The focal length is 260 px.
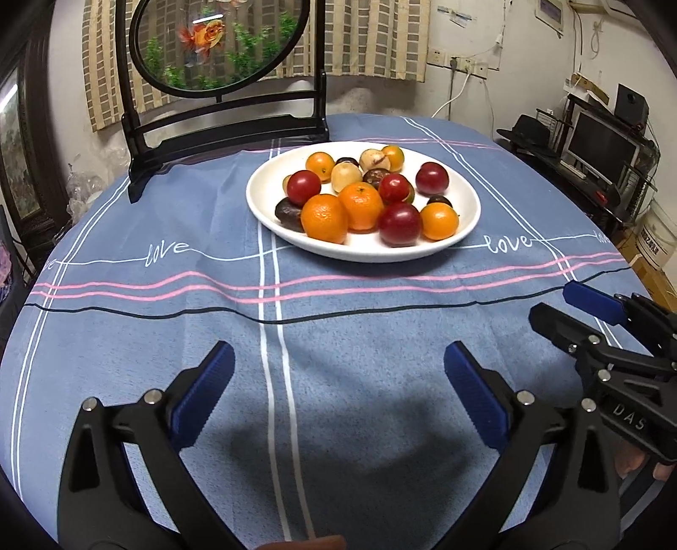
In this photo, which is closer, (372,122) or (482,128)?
(372,122)

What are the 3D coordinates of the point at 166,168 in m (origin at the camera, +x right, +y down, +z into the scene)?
(-0.325, -0.191, 0.387)

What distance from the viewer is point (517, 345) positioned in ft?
0.532

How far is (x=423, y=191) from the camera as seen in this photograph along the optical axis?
0.294 m

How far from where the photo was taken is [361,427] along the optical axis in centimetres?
12.9

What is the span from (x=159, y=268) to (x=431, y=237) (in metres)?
0.257

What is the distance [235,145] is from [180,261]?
0.927 ft

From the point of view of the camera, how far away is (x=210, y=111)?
334mm

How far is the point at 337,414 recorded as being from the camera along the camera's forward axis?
0.443 feet

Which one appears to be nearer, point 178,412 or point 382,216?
point 178,412

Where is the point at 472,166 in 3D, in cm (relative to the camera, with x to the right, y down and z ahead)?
(22.3, -16.9, 36.6)

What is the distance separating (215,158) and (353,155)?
249mm

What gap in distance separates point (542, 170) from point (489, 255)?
1.053 m

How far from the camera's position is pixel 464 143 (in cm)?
43.9

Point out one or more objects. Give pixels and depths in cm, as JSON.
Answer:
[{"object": "white plate", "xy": [466, 203], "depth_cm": 25.8}, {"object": "fruits", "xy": [360, 199], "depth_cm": 22.2}]

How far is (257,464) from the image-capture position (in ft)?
0.357

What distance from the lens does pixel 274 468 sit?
0.108 metres
